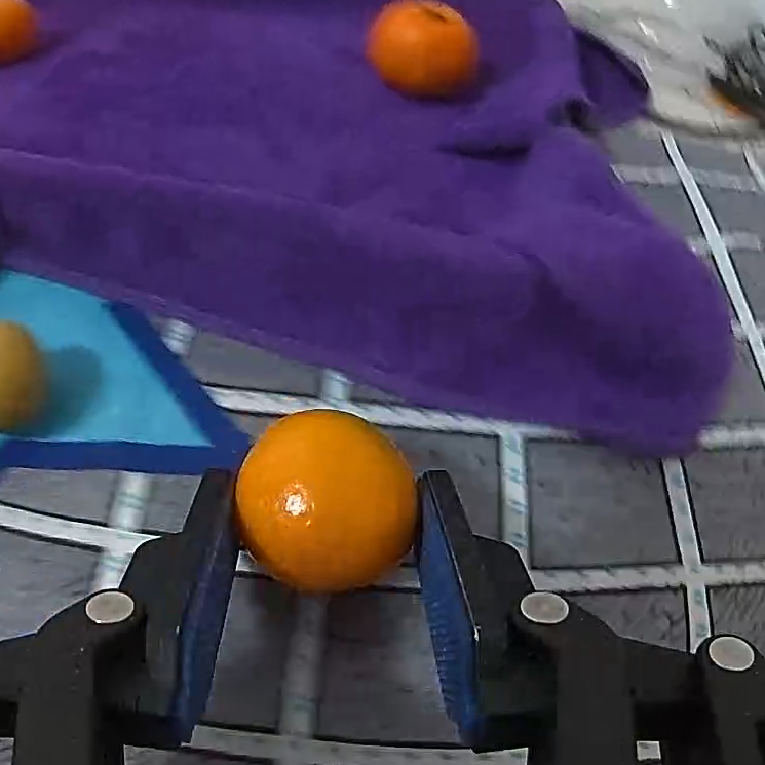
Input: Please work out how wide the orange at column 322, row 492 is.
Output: 3.1 cm.
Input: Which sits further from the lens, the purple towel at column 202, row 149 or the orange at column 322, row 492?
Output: The purple towel.
